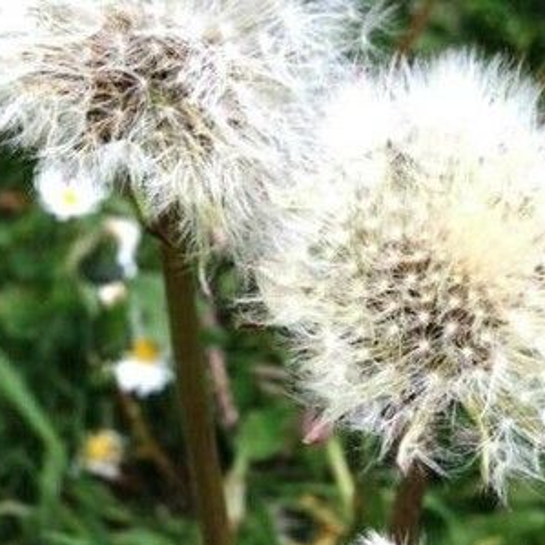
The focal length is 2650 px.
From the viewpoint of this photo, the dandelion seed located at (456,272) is 29 centimetres away.
